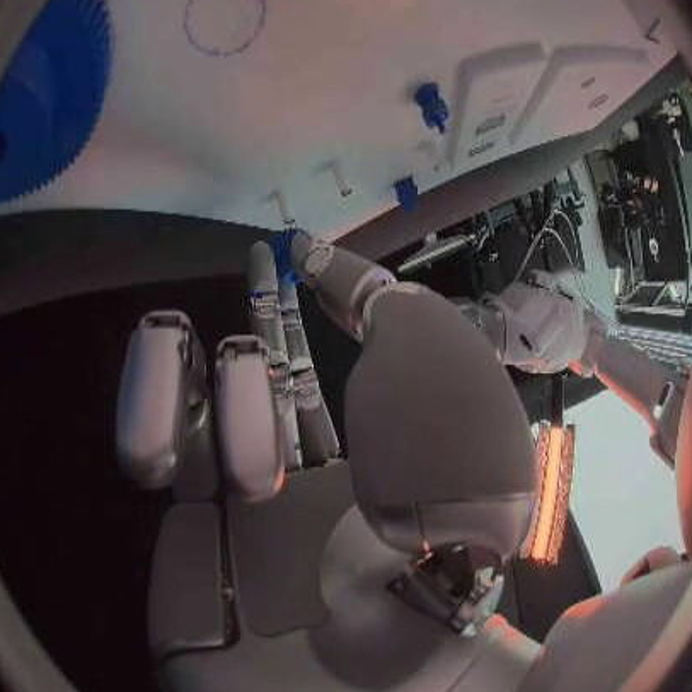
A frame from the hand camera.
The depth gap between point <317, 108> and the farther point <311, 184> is 0.06 meters.
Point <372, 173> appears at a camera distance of 0.16 meters.
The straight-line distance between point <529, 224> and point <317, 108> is 0.79 meters.
